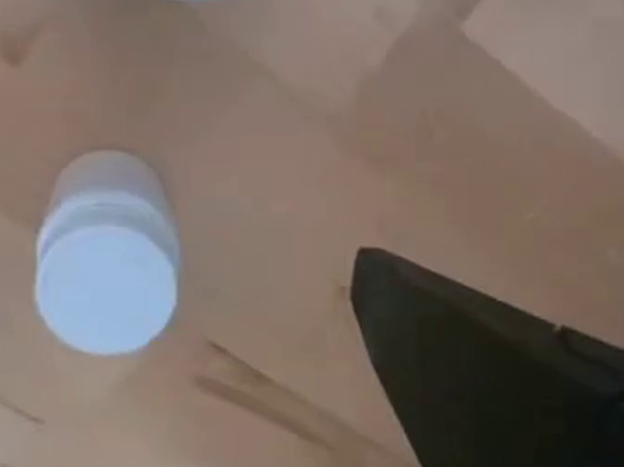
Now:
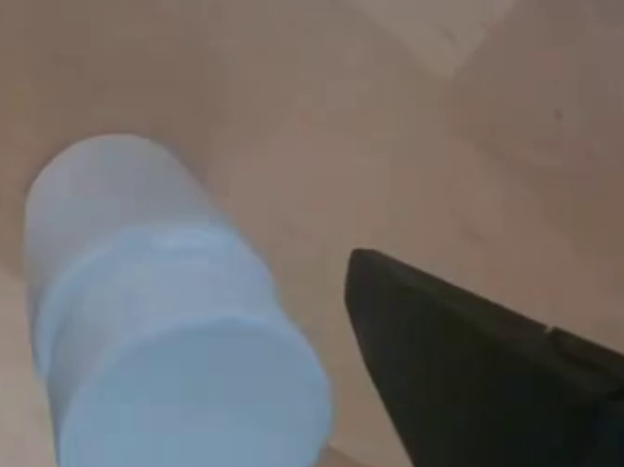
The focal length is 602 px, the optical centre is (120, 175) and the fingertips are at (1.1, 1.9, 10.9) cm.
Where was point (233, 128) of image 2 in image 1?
[189, 146]
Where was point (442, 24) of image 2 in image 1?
[327, 76]
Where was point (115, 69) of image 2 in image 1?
[108, 109]
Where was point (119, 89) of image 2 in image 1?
[111, 122]
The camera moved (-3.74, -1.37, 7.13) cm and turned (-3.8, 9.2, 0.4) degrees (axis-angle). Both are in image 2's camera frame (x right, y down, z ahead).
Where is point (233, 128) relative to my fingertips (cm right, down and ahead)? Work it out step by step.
Same point in image 1: (189, 146)
Lens distortion: small
Corrected for the turn = (189, 146) rotated by (3.8, -9.2, -0.4) degrees = (92, 106)
Shift in x = 92 - 233 = -141 px
Pixels from centre = 92 - 120 = -28 px
Depth = (focal length * move right - pixels from centre * move ahead) / shift = (602 * (-3.74) - (-28) * 7.13) / (-141) = (-2251.48 - (-199.64)) / (-141) = -2051.84 / (-141) = 14.6 cm
Right of the camera = (x - centre x) * depth / focal length = (233 - 120) * 14.6 / 602 = 2.7 cm
Down from the camera = (y - centre y) * depth / focal length = (128 - 175) * 14.6 / 602 = -1.1 cm
Offset = (right, down, depth) - fingertips = (2.7, -1.1, 14.6) - (1.1, 1.9, 10.9) = (1.6, -3.0, 3.7) cm
If I closed now, would that point be between the fingertips? no
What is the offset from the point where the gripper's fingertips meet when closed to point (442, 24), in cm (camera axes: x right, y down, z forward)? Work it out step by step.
Same point in image 1: (327, 76)
Lens distortion: small
Corrected for the turn = (327, 76) rotated by (3.8, -9.2, -0.4) degrees = (225, 38)
Shift in x = 225 - 442 = -217 px
Pixels from centre = 225 - 120 = 105 px
Depth = (focal length * move right - pixels from centre * move ahead) / shift = (602 * (-3.74) - 105 * 7.13) / (-217) = (-2251.48 - 748.65) / (-217) = -3000.13 / (-217) = 13.8 cm
Right of the camera = (x - centre x) * depth / focal length = (442 - 120) * 13.8 / 602 = 7.4 cm
Down from the camera = (y - centre y) * depth / focal length = (24 - 175) * 13.8 / 602 = -3.5 cm
Offset = (right, down, depth) - fingertips = (7.4, -3.5, 13.8) - (1.1, 1.9, 10.9) = (6.3, -5.4, 2.9) cm
If I closed now, would that point be between the fingertips? no
